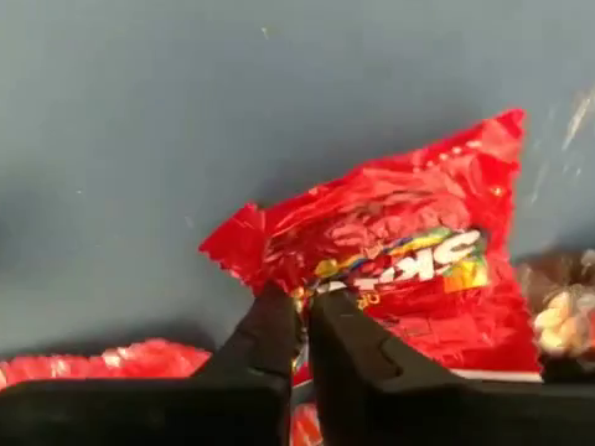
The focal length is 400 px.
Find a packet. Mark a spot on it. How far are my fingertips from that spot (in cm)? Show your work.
Where the fingertips would meet: at (305, 293), depth: about 10.9 cm
Packet: at (394, 233), depth: about 9.6 cm
Ahead = object depth - fingertip depth = 9.6 - 10.9 = -1.3 cm
Right of the fingertips: about 2.0 cm
Down from the fingertips: about -1.6 cm
Straight-line distance = sqrt(ahead^2 + right^2 + down^2) = sqrt((-1.3)^2 + 2.0^2 + (-1.6)^2) = 2.9 cm
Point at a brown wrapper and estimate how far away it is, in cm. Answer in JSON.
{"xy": [590, 289], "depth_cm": 10.4}
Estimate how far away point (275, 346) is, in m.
0.067
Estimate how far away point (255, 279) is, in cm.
9.8
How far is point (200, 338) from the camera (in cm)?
11.2
